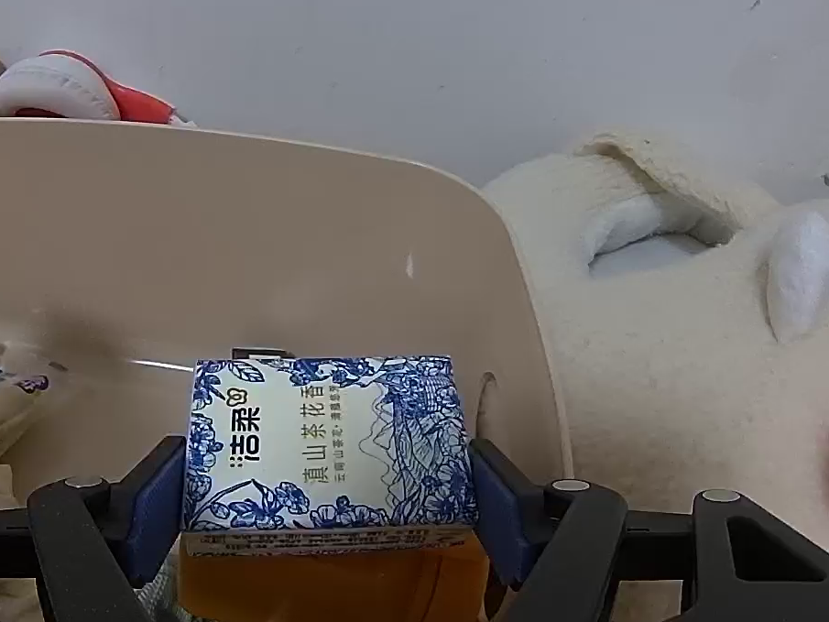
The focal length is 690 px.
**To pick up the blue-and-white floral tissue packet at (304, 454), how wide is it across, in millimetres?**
55 millimetres.

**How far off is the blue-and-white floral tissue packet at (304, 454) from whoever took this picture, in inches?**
5.1 inches.

